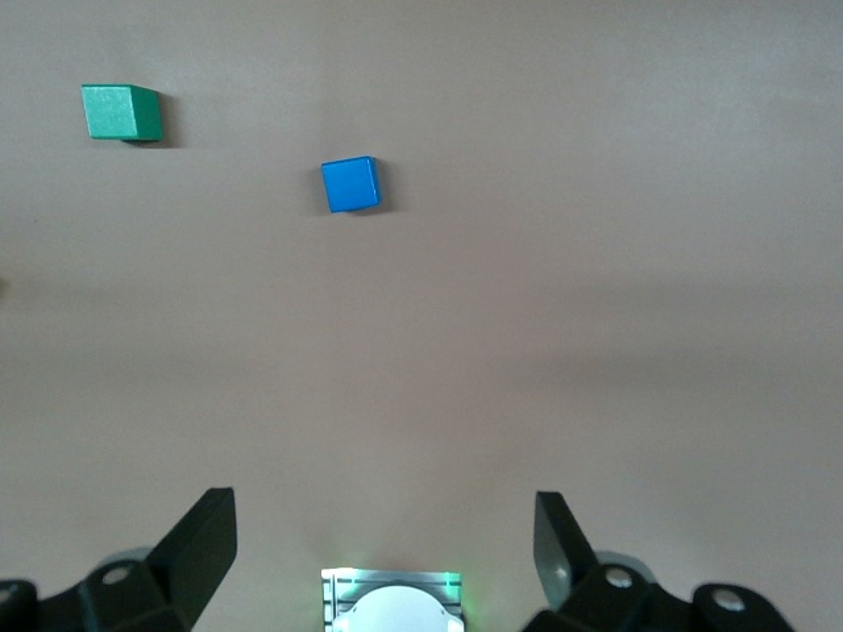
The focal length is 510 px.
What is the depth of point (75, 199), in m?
0.57
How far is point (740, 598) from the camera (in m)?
0.10
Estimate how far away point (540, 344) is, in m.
0.61
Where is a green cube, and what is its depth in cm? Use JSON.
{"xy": [121, 112], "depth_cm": 49.3}
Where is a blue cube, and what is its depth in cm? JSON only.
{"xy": [352, 190], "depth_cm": 51.9}
